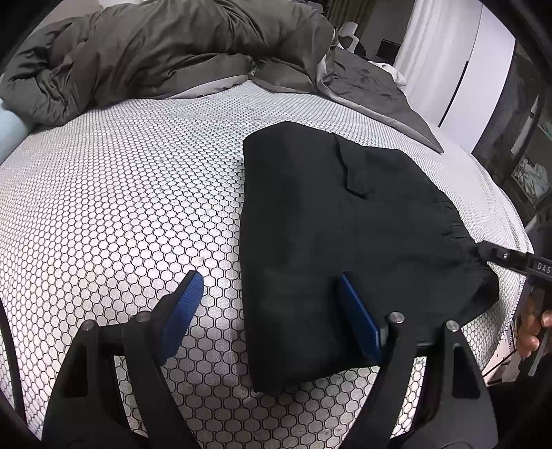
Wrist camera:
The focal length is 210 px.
<question>In this picture, how far from the camera is point (321, 383)?
[a] 23.7 centimetres [b] 10.8 centimetres</question>
<answer>[b]</answer>
<question>What distance separates point (164, 83) from the camera?
[a] 75.8 centimetres [b] 41.1 centimetres</question>
<answer>[b]</answer>
<question>Guess how far point (370, 121) is from the lens.
[a] 57.0 centimetres [b] 113.1 centimetres [c] 14.5 centimetres [d] 28.8 centimetres</question>
<answer>[a]</answer>
<question>How far is point (321, 383) from point (370, 121)?
[a] 127.8 centimetres [b] 67.9 centimetres</question>
<answer>[b]</answer>
<question>Depth to point (230, 79), please.
[a] 50.9 centimetres [b] 26.6 centimetres</question>
<answer>[a]</answer>
<question>From this vantage point, how far off is point (357, 392)?
[a] 5.7 centimetres [b] 10.3 centimetres</question>
<answer>[b]</answer>
<question>Say whether point (352, 44) is located less than 95 centimetres from the camera that shot this.
[a] Yes [b] No</question>
<answer>[b]</answer>
<question>how far between point (293, 389) and point (352, 44)
[a] 157.8 centimetres [b] 332.7 centimetres</question>
<answer>[b]</answer>
